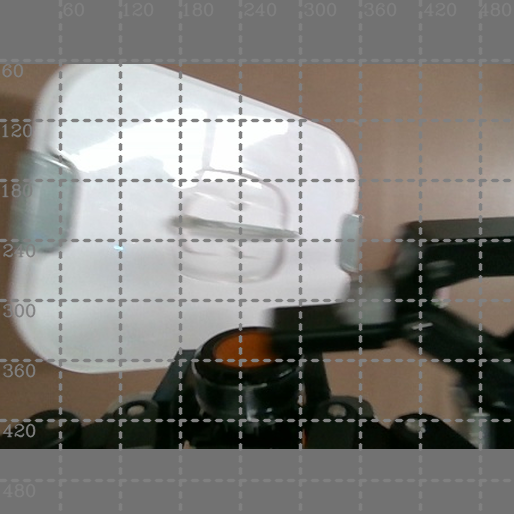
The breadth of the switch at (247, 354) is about 33 millimetres.
